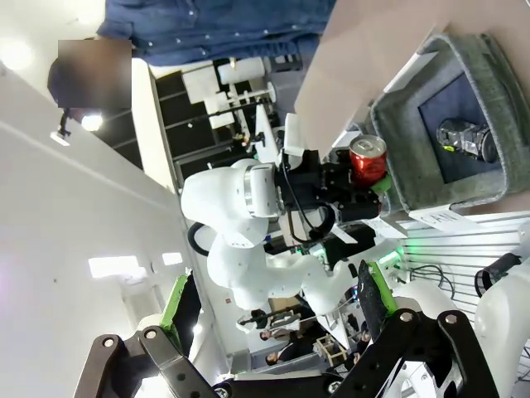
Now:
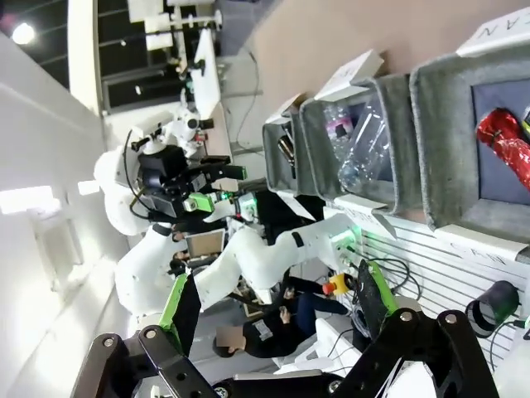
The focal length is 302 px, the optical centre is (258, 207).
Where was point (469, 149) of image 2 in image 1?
[428, 151]
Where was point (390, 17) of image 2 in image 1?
[371, 76]
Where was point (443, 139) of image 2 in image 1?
[409, 150]
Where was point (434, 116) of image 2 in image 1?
[398, 137]
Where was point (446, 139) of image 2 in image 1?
[411, 150]
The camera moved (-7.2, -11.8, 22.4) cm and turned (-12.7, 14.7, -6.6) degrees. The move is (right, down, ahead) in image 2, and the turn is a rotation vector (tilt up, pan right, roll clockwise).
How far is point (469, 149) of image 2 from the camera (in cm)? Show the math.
Same point in image 1: (428, 151)
Lens distortion: too large to triangulate
Depth by eye: about 33.1 cm
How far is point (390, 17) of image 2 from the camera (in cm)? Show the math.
Same point in image 1: (371, 76)
Lens distortion: too large to triangulate
Depth by eye: about 41.1 cm
